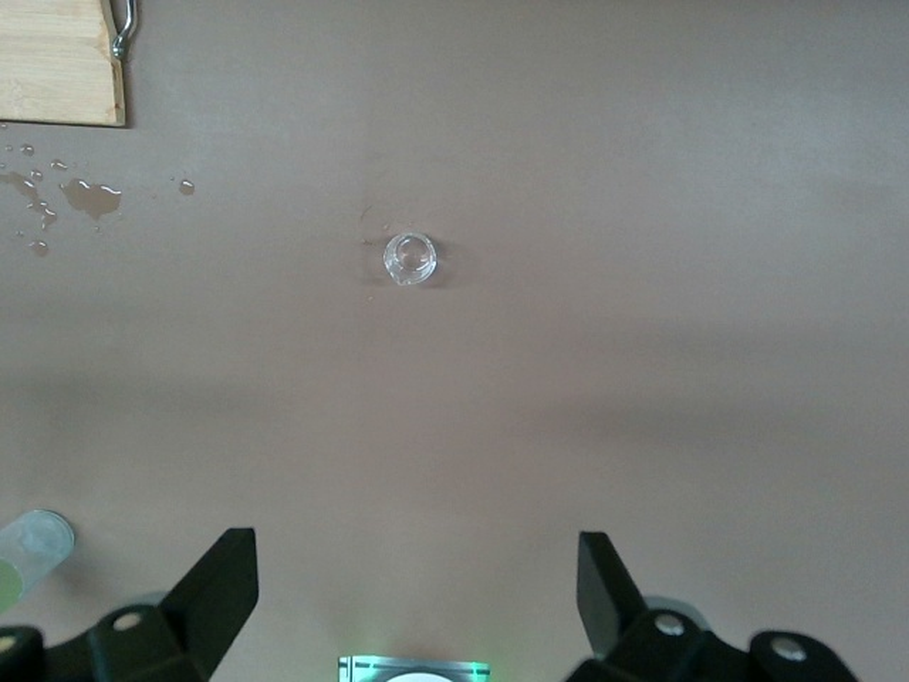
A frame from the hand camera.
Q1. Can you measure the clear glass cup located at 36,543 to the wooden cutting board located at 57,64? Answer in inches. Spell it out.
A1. twenty inches

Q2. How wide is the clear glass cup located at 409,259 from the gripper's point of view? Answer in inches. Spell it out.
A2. two inches

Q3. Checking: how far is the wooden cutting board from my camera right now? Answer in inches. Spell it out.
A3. twenty inches

